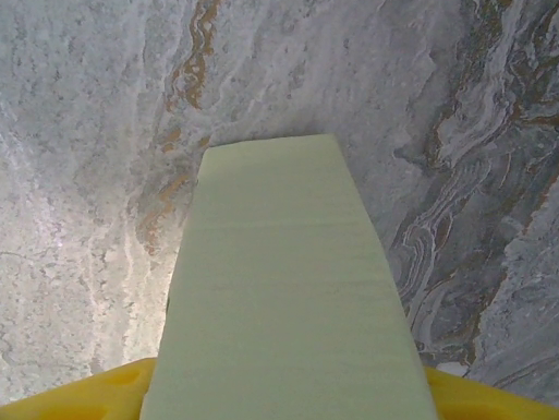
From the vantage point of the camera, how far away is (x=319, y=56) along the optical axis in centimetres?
12.0

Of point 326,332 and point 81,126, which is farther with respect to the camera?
point 81,126

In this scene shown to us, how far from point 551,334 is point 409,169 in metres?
0.136

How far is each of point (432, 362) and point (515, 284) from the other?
2.15 inches

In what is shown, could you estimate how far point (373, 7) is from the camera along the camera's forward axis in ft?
0.380

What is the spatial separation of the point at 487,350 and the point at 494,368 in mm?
17

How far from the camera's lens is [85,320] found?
0.156 meters

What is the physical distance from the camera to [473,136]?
0.473ft

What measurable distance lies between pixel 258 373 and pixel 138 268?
9.9 centimetres

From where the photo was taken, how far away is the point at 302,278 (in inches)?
2.99

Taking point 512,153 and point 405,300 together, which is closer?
point 512,153

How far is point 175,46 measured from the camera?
111 millimetres

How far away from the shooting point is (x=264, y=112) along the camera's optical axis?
0.126 m

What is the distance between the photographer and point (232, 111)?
12.4 centimetres

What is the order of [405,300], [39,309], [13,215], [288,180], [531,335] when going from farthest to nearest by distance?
[531,335], [405,300], [39,309], [13,215], [288,180]

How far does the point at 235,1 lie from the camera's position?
0.108 meters

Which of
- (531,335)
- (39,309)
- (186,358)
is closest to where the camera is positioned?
(186,358)

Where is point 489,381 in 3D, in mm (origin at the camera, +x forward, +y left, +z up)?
(229, -111, -90)

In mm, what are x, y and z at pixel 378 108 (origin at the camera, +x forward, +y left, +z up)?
(132, -30, 31)

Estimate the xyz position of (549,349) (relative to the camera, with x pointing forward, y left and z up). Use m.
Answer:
(0.222, -0.137, -0.071)

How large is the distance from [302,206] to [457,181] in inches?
3.22

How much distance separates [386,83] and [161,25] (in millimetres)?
66
